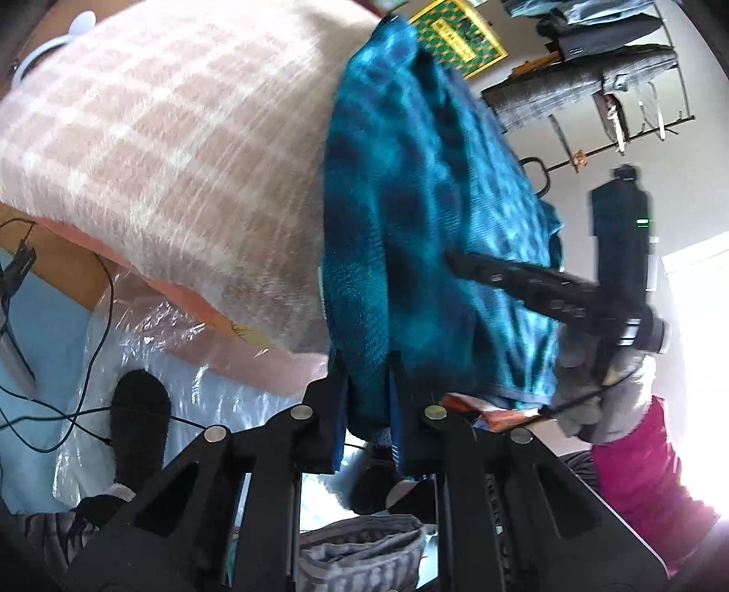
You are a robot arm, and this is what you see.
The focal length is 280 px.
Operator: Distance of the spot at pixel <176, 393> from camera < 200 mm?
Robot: no
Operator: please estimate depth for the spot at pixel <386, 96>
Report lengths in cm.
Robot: 21.5 cm
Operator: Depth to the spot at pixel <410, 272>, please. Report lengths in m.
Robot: 0.179 m
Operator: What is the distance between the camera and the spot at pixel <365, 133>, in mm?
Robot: 176 mm
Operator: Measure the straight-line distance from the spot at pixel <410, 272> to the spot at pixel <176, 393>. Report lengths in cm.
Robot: 36.0 cm
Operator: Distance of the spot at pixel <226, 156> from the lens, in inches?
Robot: 4.9 in
